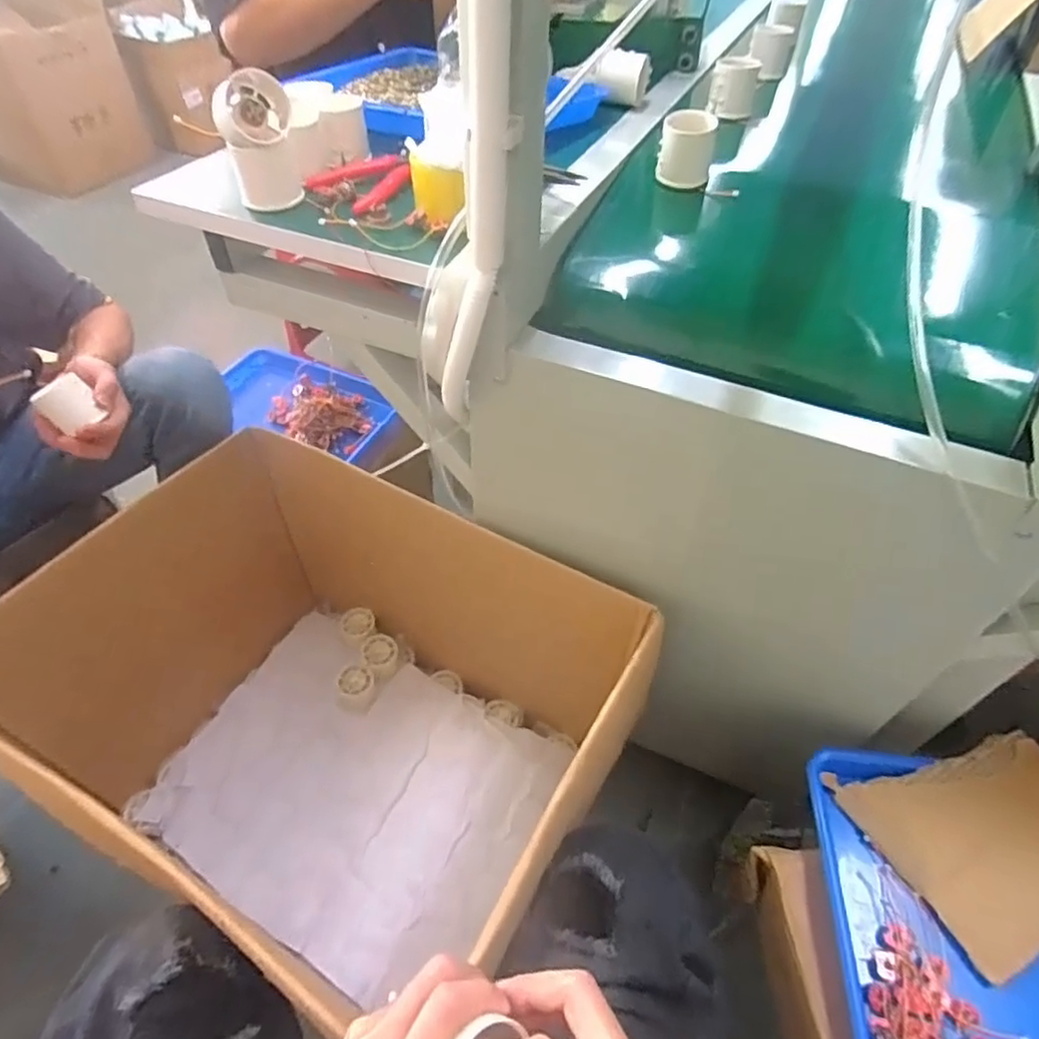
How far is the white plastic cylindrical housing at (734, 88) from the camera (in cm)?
74.9
